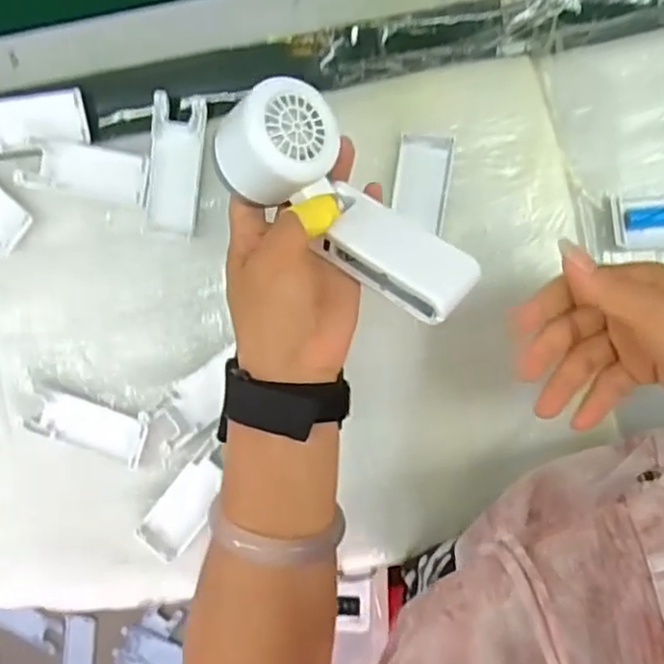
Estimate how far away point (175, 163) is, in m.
0.507
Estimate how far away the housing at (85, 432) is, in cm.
53.2
